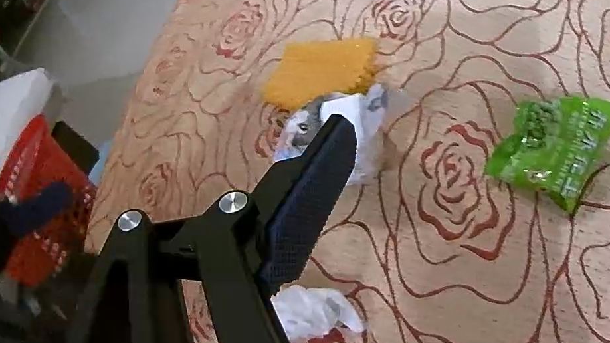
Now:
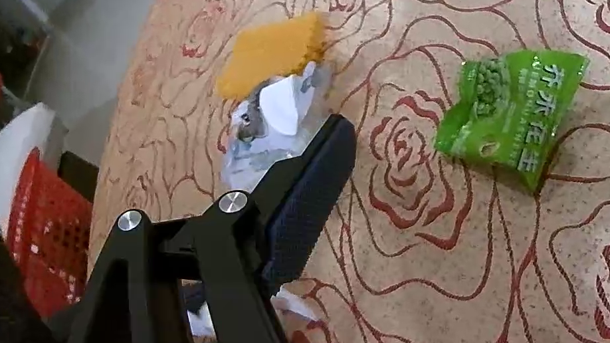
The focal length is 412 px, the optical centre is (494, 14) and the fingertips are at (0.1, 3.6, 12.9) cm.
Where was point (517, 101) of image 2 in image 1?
[566, 138]
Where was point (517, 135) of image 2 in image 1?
[564, 167]
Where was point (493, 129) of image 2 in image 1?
[541, 160]
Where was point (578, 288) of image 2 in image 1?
[602, 297]
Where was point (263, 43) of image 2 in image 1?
[317, 59]
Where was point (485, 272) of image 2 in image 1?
[523, 281]
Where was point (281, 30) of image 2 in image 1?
[337, 49]
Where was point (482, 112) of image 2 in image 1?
[531, 144]
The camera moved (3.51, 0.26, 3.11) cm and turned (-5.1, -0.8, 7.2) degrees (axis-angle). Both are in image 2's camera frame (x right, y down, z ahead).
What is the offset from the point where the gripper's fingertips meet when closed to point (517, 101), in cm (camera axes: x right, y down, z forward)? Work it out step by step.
Match in image 1: (566, 138)
Lens distortion: small
Without the rotation = (566, 138) rotated by (5.1, 0.8, -7.2) degrees = (583, 89)
Parallax in x = 583 - 517 = 66 px
Pixels from centre = 583 - 494 = 89 px
Depth = (focal length * move right - pixels from centre * move ahead) / parallax = (412 * 3.51 - 89 * 3.11) / 66 = (1446.12 - 276.79) / 66 = 1169.33 / 66 = 17.7 cm
Right of the camera = (x - centre x) * depth / focal length = (517 - 494) * 17.7 / 412 = 1.0 cm
Down from the camera = (y - centre y) * depth / focal length = (101 - 14) * 17.7 / 412 = 3.7 cm
Offset = (right, down, depth) - fingertips = (1.0, 3.7, 17.7) - (0.1, 3.6, 12.9) = (0.9, 0.1, 4.8) cm
Is that point where the fingertips would close? no
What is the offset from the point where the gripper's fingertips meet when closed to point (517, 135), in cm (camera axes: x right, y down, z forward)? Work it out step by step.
Match in image 1: (564, 167)
Lens distortion: too large to triangulate
Estimated depth: about 16.3 cm
Right of the camera: about 0.9 cm
Down from the camera: about 5.0 cm
Offset = (right, down, depth) - fingertips = (0.9, 5.0, 16.3) - (0.1, 3.6, 12.9) = (0.8, 1.4, 3.4) cm
Is that point where the fingertips would close? no
